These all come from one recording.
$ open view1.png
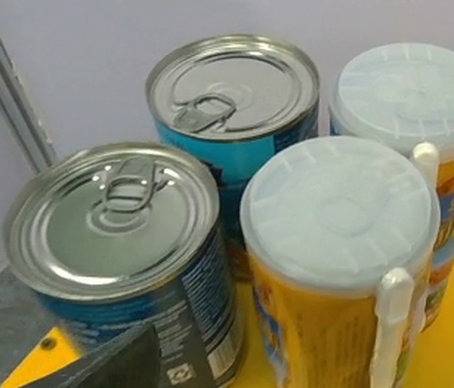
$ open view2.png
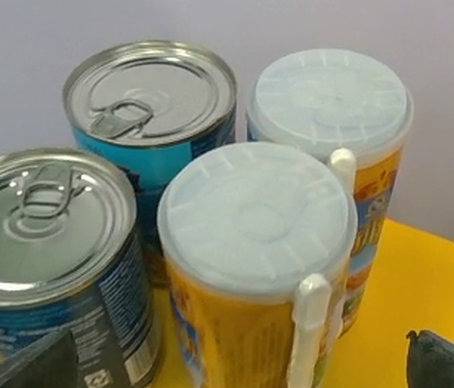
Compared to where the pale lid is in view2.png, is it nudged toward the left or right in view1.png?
right
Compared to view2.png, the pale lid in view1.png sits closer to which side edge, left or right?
right
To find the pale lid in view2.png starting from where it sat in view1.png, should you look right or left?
left
